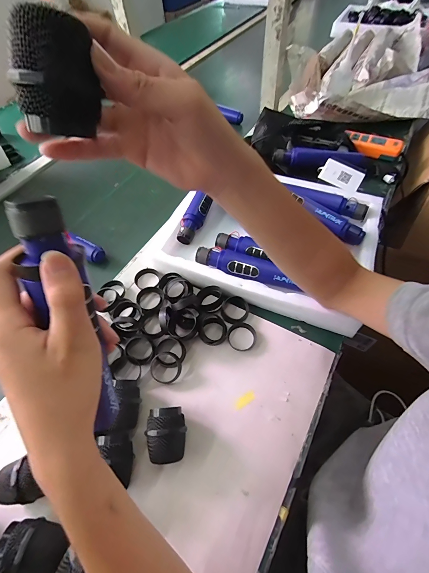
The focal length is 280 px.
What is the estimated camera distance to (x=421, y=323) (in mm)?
278

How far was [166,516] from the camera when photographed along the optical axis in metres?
0.32

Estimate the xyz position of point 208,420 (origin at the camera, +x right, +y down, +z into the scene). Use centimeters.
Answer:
(-0.8, 17.5, 37.3)

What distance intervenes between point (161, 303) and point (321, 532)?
354 millimetres

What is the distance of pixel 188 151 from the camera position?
21.7cm

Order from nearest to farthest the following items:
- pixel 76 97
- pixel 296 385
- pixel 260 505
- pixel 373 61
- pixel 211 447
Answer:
1. pixel 76 97
2. pixel 260 505
3. pixel 211 447
4. pixel 296 385
5. pixel 373 61

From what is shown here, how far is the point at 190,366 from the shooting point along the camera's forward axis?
0.41 metres

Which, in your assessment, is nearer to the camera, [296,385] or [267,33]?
[296,385]

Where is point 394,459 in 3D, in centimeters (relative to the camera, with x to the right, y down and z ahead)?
(20.9, 20.1, 33.1)

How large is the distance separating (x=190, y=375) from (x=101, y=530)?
0.768 ft

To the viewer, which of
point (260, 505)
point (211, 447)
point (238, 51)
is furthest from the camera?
point (238, 51)

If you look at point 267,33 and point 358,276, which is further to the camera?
point 267,33

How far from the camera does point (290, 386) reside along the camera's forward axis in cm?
39.4

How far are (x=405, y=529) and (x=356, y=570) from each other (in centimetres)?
6.8

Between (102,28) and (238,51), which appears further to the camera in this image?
(238,51)

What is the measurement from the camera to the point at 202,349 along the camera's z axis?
1.403 feet

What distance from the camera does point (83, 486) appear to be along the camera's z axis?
169mm

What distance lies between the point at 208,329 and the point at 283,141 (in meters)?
0.49

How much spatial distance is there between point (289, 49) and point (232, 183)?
70.4cm

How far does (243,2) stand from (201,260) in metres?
1.99

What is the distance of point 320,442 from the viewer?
503 mm

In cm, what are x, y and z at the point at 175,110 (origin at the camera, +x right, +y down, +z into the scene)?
(-2.5, -11.4, 18.4)

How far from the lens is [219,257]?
1.548 ft
